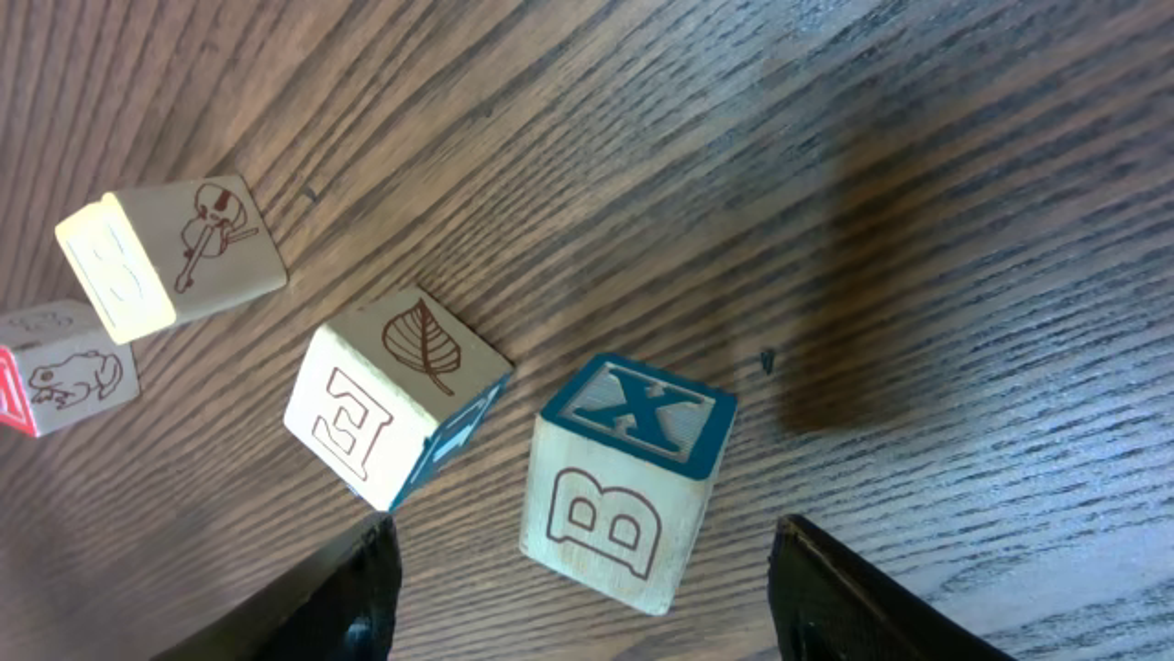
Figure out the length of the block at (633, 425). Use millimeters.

41 millimeters

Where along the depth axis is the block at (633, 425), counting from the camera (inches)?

3.9 inches

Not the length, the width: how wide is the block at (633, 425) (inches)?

1.1 inches

